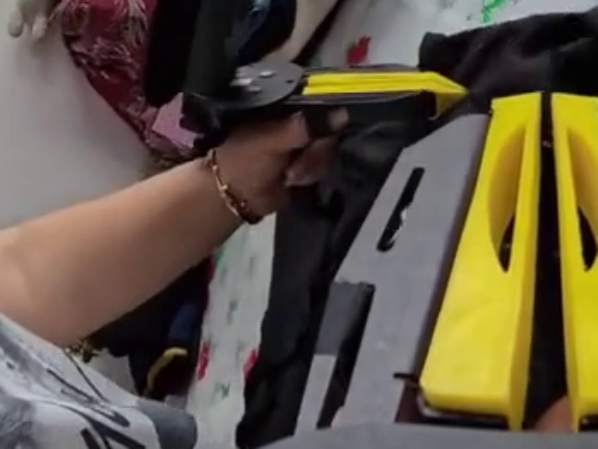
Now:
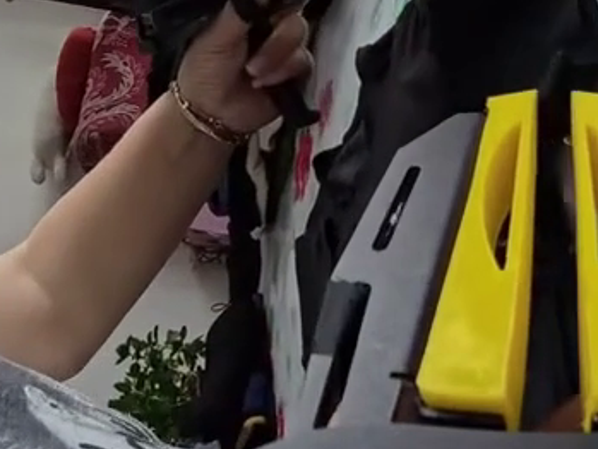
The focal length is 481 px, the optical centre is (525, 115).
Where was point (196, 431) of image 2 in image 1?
[111, 345]
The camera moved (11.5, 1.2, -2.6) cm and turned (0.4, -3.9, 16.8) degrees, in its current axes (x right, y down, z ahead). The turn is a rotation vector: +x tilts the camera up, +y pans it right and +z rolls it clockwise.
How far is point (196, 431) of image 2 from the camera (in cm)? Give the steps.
Same point in image 1: (111, 345)
Lens distortion: too large to triangulate
Estimated depth ≈ 97.9 cm
